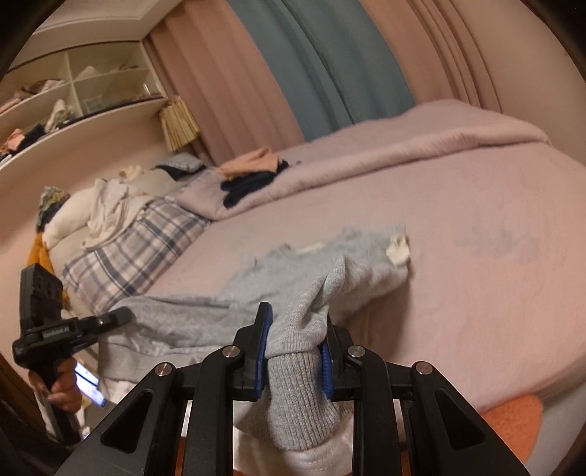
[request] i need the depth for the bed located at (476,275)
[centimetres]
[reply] 23.0 cm, roughly.
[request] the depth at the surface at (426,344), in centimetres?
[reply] About 20.2 cm.
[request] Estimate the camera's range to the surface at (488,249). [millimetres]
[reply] 247 mm from the camera.
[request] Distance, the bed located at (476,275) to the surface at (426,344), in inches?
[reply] Looks like 5.0 in.
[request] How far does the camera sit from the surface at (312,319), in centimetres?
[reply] I'd say 9.8 cm.
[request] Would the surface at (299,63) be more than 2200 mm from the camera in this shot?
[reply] no
